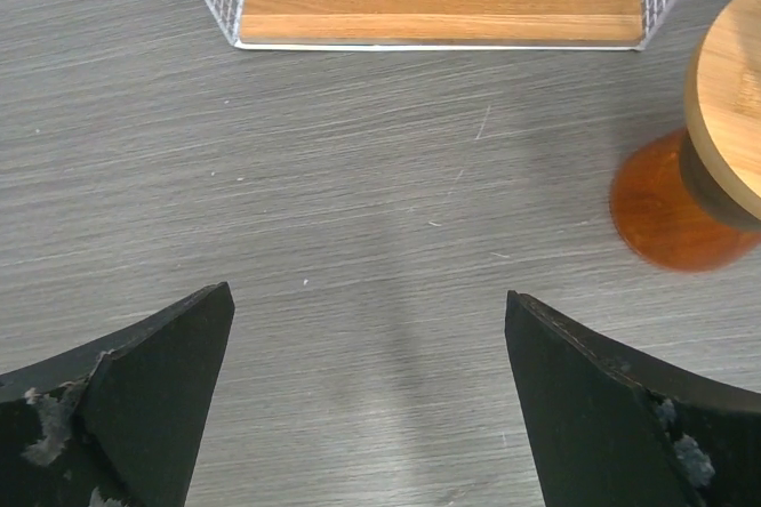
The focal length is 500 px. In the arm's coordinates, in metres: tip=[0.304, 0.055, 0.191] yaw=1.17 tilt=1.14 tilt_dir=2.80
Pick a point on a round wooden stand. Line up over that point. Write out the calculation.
Round wooden stand: pixel (741, 169)
Going straight down, the gripper lands at: (407, 341)
Gap right in the image ≈ 0.136 m
Gap up in the image ≈ 0.053 m
Image right, in the arm's axes = (cos(yaw), sin(yaw)) = (cos(1.17), sin(1.17)) = (0.390, 0.921)
Image up, in the arm's axes = (-sin(yaw), cos(yaw)) = (-0.921, 0.390)
Move = gap right × image right + gap up × image up = 0.136 × (0.390, 0.921) + 0.053 × (-0.921, 0.390) = (0.004, 0.146) m
New position = tip + move = (0.304, 0.055) + (0.004, 0.146) = (0.308, 0.201) m
Length of the move = √(0.004² + 0.146²) = 0.146 m
Lined up before the move (within 0.02 m)? 0.146 ≥ 0.02, so no
